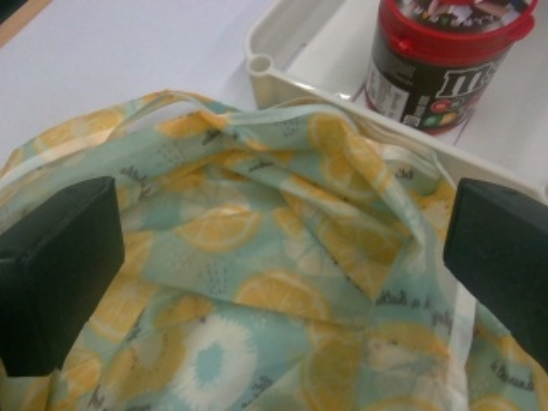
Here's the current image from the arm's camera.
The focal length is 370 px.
Input: Of pixel (7,125) and pixel (312,278), which one is farther from the camera? Reply in plain English.
Output: Pixel (7,125) is farther.
Input: Of pixel (117,312) and pixel (95,43), which one is farther from the camera? Reply in plain English.
Output: Pixel (95,43) is farther.
Input: Of pixel (208,156) and pixel (374,232), which one is farther from the camera? Reply in plain English.
Output: Pixel (208,156) is farther.
Input: Length of the straight line joining pixel (374,232) and pixel (446,64)? Reply in plain English.
Output: Close to 8.3 cm.
Input: What's the distance to pixel (446,64) from the camera position? Reply in plain English.
Output: Estimated at 17.1 cm.
Input: how far between pixel (7,125) and pixel (312,278)
Reply in plain English.
Output: approx 25.6 cm
